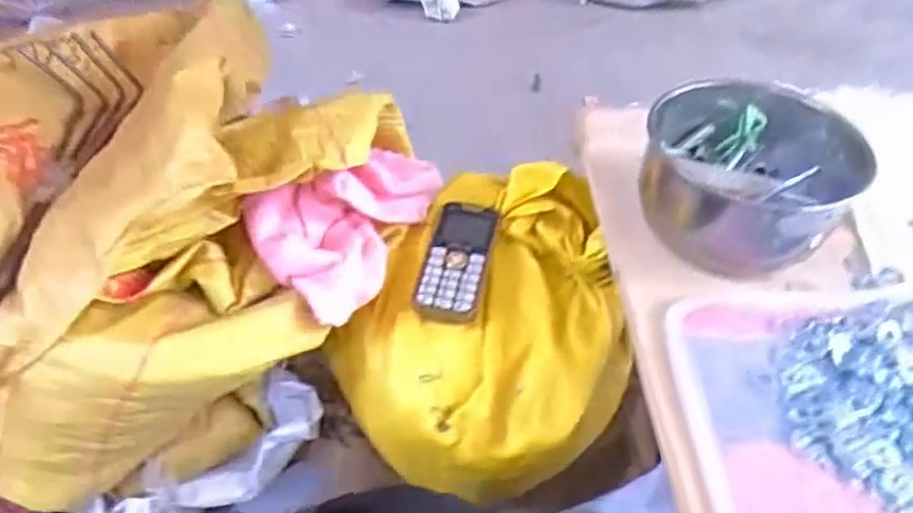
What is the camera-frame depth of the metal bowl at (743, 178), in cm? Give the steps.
Edge pixels: (639, 175), (876, 175)
Actual size parallel to the image plane ≈ 19.5 cm
Size in pixels = 876 − 639 = 237 px
Focal length ≈ 640 px
Distance from the camera = focal length × actual size / size in pixels = 640 × 19.5 / 237 = 52.7 cm
